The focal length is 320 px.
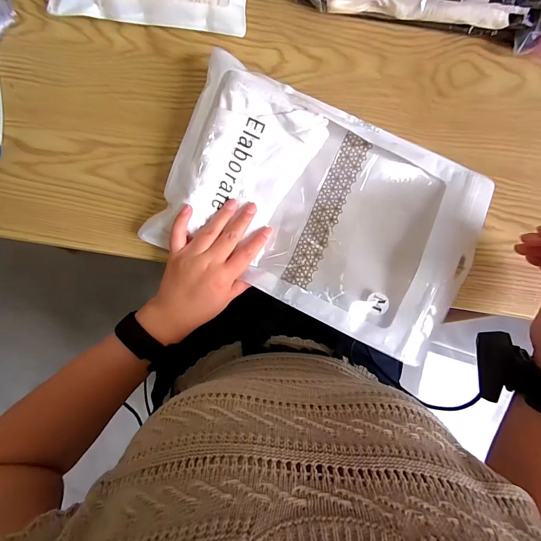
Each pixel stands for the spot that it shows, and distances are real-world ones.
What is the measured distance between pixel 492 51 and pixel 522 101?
0.074 m

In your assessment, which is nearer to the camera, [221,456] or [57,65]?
[221,456]

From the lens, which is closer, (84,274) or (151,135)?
(151,135)

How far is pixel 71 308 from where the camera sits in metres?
1.299

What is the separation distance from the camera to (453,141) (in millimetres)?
394

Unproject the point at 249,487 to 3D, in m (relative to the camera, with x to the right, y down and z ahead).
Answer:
(-0.012, 0.127, 0.189)

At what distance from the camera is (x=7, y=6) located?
1.357ft

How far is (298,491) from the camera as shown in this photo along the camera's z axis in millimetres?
190

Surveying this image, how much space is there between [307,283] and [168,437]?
206mm

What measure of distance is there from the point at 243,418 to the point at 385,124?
0.363 metres

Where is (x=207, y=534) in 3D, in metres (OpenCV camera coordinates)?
(-0.033, 0.139, 0.170)

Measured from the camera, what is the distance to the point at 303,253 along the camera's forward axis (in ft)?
1.224

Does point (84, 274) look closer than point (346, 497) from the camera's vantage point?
No

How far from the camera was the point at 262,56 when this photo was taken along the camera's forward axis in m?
0.404

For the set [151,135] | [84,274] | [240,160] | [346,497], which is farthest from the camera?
[84,274]

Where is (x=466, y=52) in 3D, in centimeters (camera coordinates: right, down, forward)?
(24.3, -27.0, 40.3)

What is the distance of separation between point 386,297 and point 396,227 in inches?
3.33

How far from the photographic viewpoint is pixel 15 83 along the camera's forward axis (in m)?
0.407

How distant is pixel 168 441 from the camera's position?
221 mm

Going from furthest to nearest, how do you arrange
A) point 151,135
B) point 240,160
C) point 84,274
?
point 84,274 > point 151,135 > point 240,160

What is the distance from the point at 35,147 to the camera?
0.392 metres

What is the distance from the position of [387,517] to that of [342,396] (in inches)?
3.39

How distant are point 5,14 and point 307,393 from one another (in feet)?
1.898
